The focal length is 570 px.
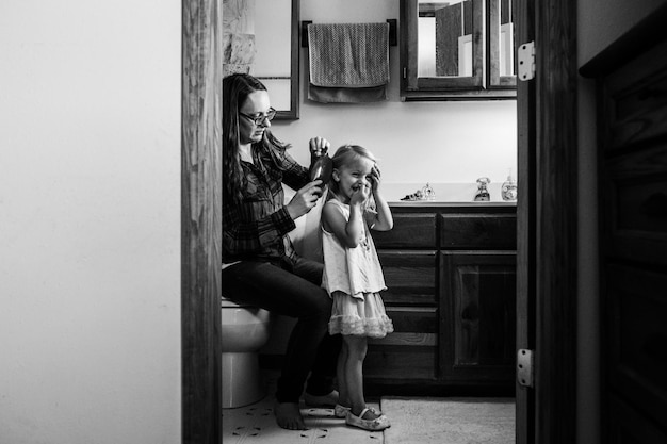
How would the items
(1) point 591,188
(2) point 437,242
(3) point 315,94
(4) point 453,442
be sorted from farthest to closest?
(3) point 315,94 > (2) point 437,242 > (4) point 453,442 > (1) point 591,188

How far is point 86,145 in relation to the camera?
4.05 feet

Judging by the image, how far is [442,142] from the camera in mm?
2688

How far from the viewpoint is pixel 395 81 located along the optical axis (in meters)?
2.69

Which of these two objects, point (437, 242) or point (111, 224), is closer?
point (111, 224)

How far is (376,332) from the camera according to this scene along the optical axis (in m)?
1.85

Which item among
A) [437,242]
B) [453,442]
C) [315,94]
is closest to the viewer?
[453,442]

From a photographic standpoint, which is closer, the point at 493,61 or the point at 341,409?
the point at 341,409

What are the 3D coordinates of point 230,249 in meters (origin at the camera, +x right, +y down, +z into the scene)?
(-0.35, 0.10, 1.97)

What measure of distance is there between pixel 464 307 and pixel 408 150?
0.85 m

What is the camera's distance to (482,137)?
267 cm

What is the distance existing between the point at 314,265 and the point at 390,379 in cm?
52

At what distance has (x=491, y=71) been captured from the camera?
8.40ft

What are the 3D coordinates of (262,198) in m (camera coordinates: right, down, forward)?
(-0.25, -0.08, 2.04)

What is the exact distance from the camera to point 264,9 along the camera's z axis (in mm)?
2648

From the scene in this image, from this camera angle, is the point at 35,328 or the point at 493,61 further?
the point at 493,61

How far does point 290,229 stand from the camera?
1.98 m

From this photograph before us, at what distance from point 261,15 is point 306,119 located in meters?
0.52

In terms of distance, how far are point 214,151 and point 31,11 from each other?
502 millimetres

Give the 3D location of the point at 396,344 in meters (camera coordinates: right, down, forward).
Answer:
(0.24, 0.47, 2.19)

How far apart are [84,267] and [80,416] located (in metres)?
0.32

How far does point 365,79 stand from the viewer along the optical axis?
8.65ft

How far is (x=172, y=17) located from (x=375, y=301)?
3.66 feet
